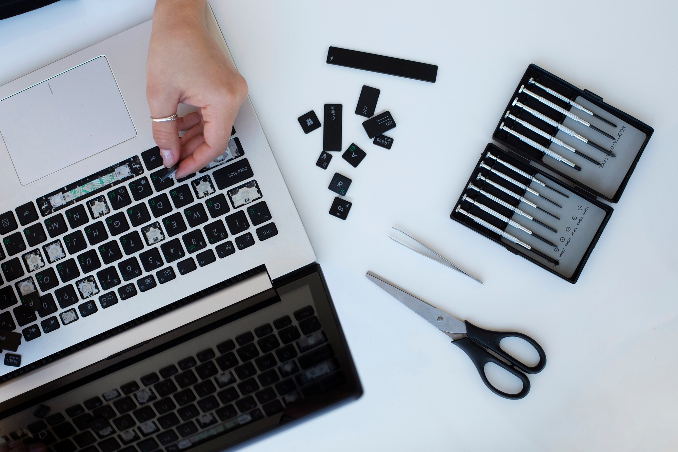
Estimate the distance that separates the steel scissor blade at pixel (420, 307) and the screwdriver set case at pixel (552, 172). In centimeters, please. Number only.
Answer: 16.9
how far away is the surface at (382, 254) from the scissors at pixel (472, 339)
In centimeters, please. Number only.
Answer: 10.8
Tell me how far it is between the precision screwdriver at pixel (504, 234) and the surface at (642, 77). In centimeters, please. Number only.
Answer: 19.2
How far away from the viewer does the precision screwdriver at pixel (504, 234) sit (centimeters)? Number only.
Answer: 49.6
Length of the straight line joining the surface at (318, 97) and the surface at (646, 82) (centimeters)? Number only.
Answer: 29.5
